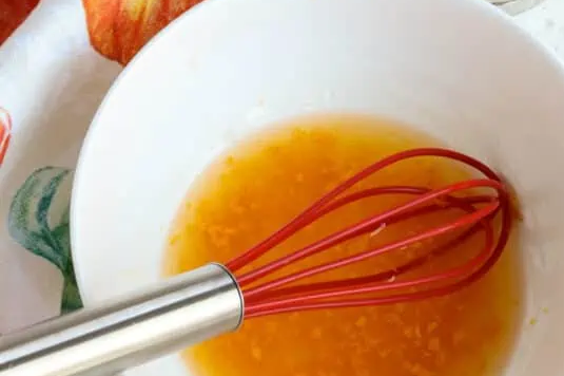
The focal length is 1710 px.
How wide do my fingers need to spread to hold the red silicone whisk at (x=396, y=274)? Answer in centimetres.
Roughly 3.9 cm
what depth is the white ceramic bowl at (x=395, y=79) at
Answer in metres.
Roughly 0.517 m
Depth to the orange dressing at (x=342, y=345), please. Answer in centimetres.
Roughly 48.0 cm
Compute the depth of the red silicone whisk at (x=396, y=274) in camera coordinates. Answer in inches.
Roughly 19.4 in
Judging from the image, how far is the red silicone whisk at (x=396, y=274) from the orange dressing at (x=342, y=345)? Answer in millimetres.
Roughly 28 mm
